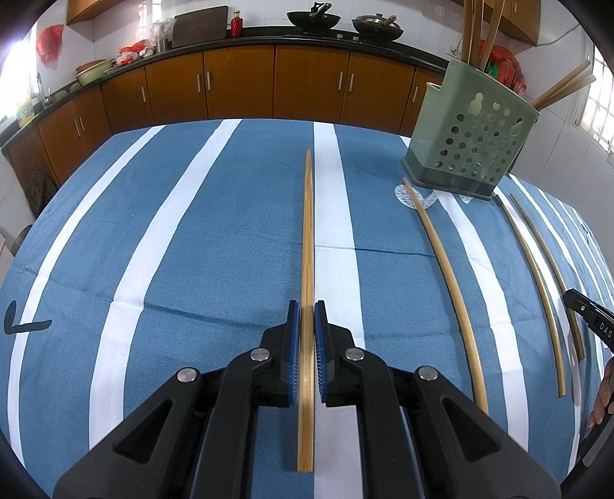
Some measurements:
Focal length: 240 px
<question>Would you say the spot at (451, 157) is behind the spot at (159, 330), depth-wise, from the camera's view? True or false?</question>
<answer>true</answer>
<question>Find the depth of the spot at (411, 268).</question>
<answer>15.8 centimetres</answer>
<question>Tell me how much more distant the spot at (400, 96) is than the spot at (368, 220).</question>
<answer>88.3 centimetres</answer>
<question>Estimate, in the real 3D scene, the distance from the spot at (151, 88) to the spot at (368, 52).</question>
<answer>122.0 centimetres</answer>
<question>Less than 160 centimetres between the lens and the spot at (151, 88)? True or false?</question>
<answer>true</answer>
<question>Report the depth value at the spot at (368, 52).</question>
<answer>87.9 centimetres</answer>
